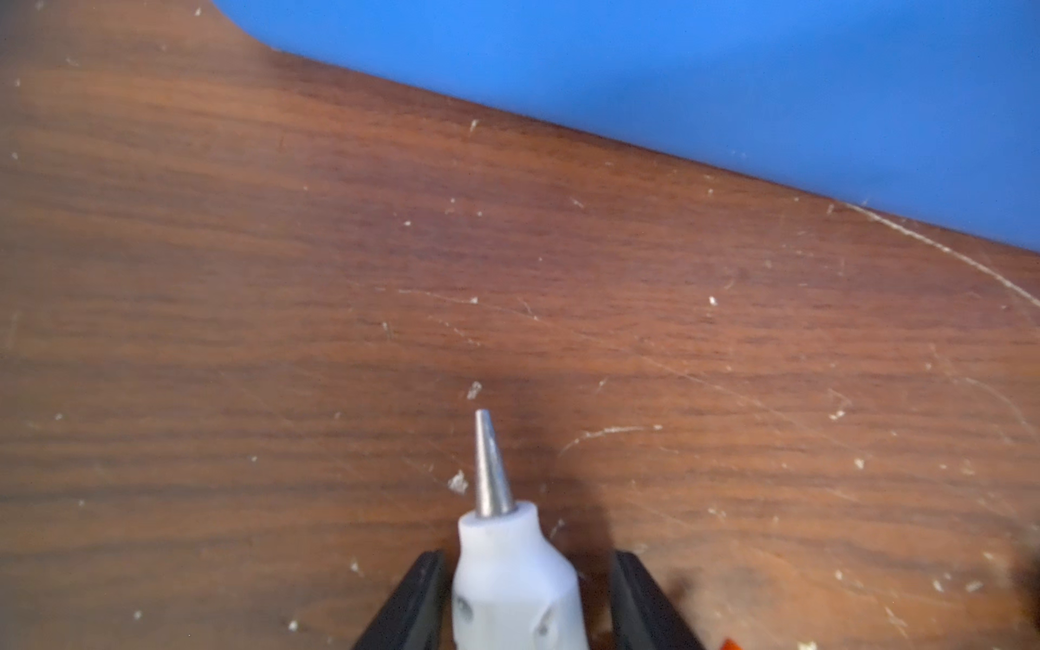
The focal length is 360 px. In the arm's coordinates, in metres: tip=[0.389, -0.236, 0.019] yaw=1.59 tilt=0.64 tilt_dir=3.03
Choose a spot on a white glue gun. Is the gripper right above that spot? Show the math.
White glue gun: at (516, 585)
Where the gripper would land: (521, 556)
Gap right in the image ≈ -0.003 m
Gap up in the image ≈ 0.001 m
Image right, in the arm's axes = (cos(yaw), sin(yaw)) = (cos(1.59), sin(1.59)) = (-0.019, 1.000)
Image up, in the arm's axes = (-sin(yaw), cos(yaw)) = (-1.000, -0.019)
Move = gap right * image right + gap up * image up = -0.003 * (-0.019, 1.000) + 0.001 * (-1.000, -0.019) = (-0.001, -0.003) m
Goal = tip + move = (0.389, -0.236) + (-0.001, -0.003) = (0.388, -0.239) m
Length of the move = sqrt((-0.001)^2 + (-0.003)^2) = 0.003 m
Lined up (within 0.02 m)? 0.003 < 0.02, so yes
